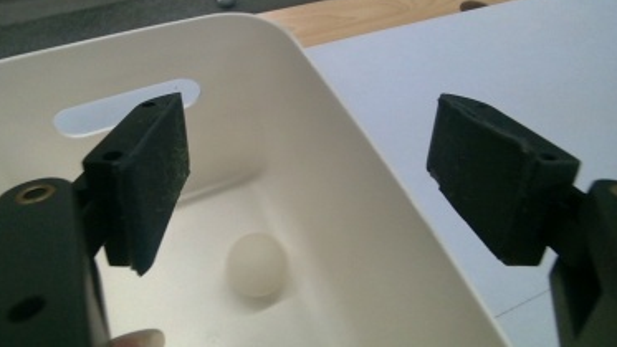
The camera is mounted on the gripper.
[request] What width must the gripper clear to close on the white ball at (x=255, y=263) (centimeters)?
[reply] 4.3 centimeters
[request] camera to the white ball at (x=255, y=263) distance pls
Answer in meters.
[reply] 0.260 meters
